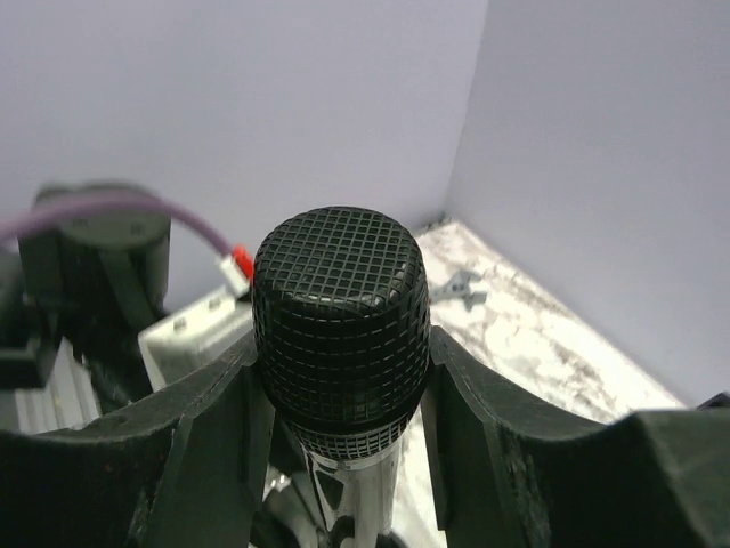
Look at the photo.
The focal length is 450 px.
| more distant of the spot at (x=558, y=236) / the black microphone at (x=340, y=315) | spot at (x=558, y=236) |
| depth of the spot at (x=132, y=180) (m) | 0.58 |
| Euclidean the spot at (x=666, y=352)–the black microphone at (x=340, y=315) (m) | 0.78 |
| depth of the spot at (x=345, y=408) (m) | 0.10 |
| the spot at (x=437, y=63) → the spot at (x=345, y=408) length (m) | 0.77 |
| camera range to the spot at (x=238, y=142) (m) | 0.63 |
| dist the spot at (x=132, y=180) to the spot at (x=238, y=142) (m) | 0.15 |
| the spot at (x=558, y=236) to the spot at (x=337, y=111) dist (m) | 0.44 |
